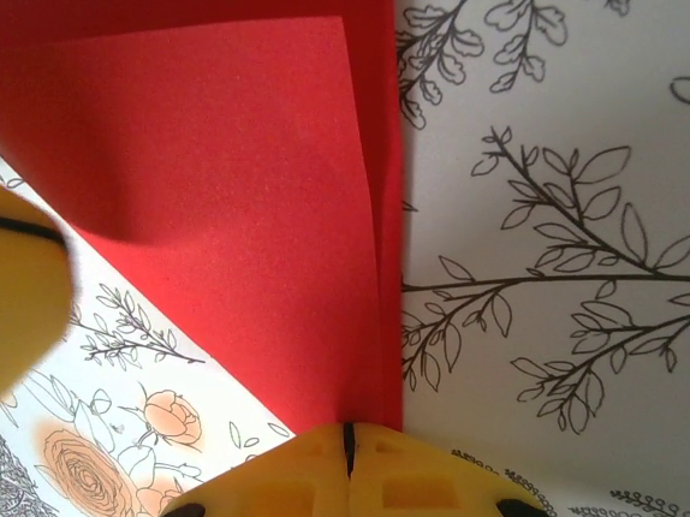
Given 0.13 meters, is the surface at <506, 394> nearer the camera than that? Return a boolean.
true

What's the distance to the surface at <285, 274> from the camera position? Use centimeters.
8.2 centimeters

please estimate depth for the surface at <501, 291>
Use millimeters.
70 millimeters

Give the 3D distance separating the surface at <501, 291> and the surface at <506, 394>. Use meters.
0.019 meters

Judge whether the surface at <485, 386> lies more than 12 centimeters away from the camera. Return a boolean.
false

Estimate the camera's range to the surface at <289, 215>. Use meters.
0.077 meters

